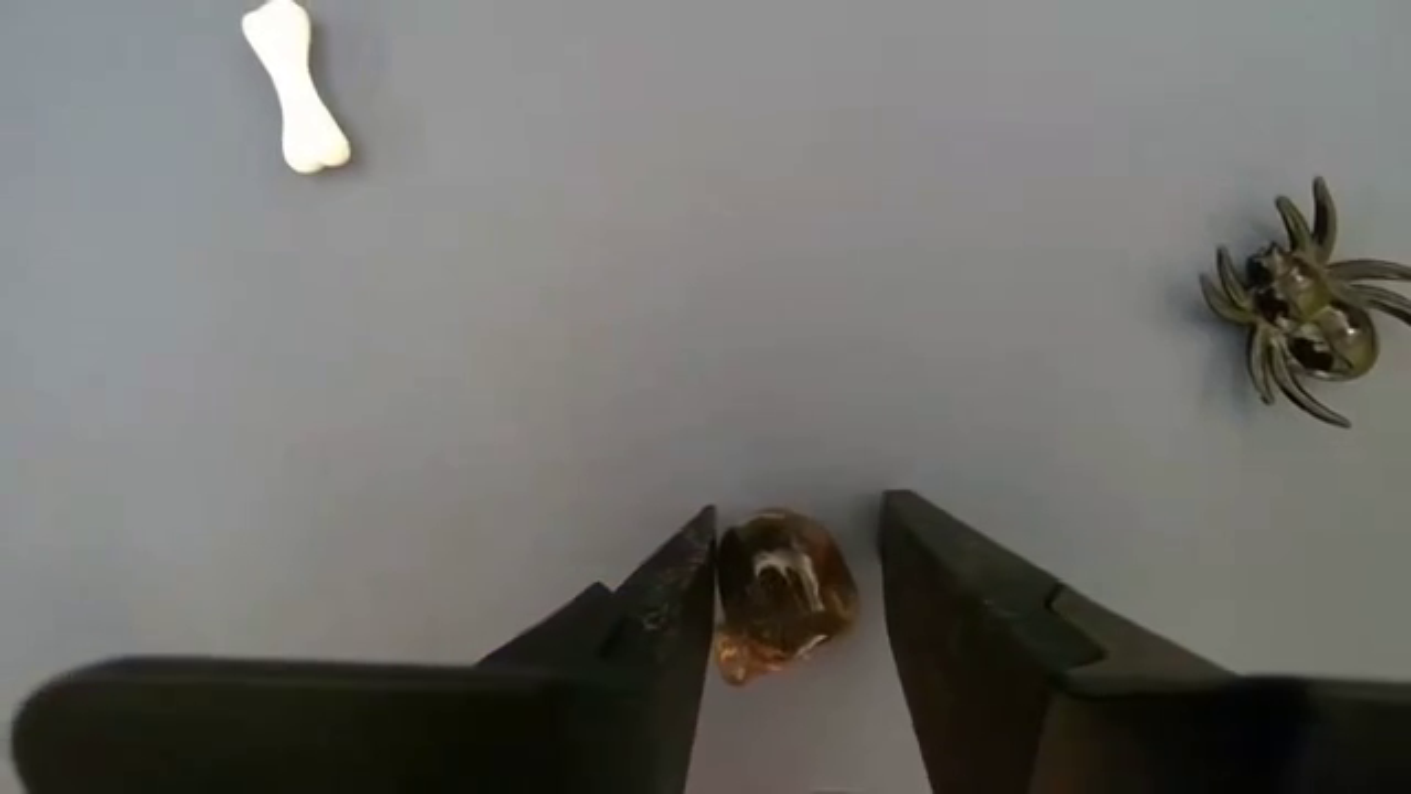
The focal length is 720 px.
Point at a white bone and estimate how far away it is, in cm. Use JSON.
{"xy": [296, 87], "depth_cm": 10.6}
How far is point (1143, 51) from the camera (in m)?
0.11
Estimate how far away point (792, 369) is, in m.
0.11
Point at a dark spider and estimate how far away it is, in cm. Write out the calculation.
Pixel: (1299, 298)
Endpoints: (1249, 371), (1364, 259)
Size in the image = √((1364 − 1249)² + (371 − 259)²) = 161 px
Real size ≈ 2.2 cm
Distance from the camera = focal length × real size ÷ size in the image = 720 × 2.2 ÷ 161 = 9.8 cm
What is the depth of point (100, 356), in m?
0.11
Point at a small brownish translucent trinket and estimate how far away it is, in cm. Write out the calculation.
Pixel: (781, 596)
Endpoints: (737, 526), (802, 656)
Size in the image = √((802 − 737)² + (656 − 526)²) = 145 px
Real size ≈ 2.0 cm
Distance from the camera = focal length × real size ÷ size in the image = 720 × 2.0 ÷ 145 = 9.9 cm
